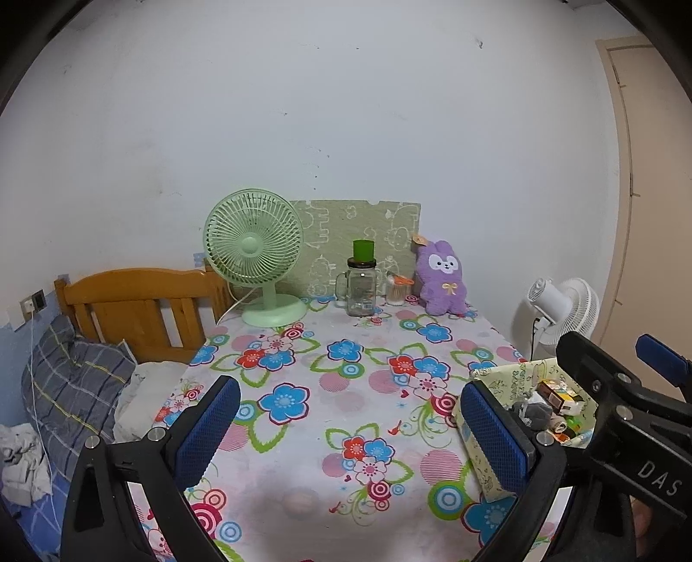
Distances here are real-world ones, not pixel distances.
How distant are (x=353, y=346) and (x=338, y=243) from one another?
32.6cm

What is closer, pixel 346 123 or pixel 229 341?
pixel 229 341

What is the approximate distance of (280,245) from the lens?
1.691 ft

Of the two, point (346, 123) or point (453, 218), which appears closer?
point (346, 123)

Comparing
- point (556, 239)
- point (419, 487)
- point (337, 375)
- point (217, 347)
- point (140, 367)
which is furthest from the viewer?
point (556, 239)

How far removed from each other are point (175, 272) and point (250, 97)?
1.840ft

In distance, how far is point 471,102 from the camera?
0.577 meters

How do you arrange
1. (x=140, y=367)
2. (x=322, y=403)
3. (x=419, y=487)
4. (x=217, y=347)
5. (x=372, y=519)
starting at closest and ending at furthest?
(x=372, y=519) → (x=419, y=487) → (x=322, y=403) → (x=217, y=347) → (x=140, y=367)

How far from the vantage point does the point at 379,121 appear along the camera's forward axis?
1.987 feet

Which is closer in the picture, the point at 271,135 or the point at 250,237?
the point at 250,237

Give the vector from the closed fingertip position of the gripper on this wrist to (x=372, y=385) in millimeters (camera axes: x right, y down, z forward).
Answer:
(40, 106, 305)

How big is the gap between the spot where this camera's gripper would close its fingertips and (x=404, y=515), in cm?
22.7

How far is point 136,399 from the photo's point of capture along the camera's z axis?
44.6 centimetres

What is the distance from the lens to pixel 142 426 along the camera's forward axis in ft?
1.249

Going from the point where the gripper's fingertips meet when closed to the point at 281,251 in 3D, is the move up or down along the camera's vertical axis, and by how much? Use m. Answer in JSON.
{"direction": "up", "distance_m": 0.137}

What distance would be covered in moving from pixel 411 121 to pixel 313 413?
2.461ft

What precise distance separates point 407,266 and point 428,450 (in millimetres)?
569

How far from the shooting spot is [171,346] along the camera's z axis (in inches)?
31.78

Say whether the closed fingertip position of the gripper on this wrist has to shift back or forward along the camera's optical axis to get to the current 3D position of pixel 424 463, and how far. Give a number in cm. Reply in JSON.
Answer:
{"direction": "forward", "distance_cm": 15.5}

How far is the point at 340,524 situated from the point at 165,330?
0.871 m

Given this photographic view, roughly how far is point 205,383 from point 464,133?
2.988ft

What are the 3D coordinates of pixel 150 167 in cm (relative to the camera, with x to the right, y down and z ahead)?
(-61.6, -42.1, 57.5)

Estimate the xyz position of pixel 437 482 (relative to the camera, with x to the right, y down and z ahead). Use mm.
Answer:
(108, 219, 257)

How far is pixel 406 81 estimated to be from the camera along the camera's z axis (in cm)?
55.3

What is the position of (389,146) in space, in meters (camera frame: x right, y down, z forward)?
(0.113, -0.428, 0.638)

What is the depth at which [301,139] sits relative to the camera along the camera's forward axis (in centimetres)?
61.3

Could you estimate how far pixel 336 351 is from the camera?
0.530m
